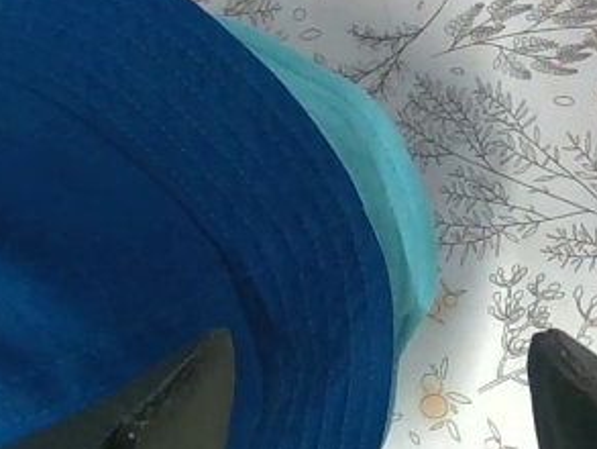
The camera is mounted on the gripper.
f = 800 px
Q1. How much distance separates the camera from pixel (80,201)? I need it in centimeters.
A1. About 19.6 centimeters from the camera.

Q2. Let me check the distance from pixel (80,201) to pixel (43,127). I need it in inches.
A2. Roughly 0.9 inches in a straight line.

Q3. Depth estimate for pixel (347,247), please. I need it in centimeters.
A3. 22.2 centimeters, roughly.

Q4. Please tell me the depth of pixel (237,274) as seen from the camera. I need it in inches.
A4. I'd estimate 8.1 inches.

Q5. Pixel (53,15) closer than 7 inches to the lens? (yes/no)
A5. No

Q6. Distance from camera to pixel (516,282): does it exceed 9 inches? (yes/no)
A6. Yes

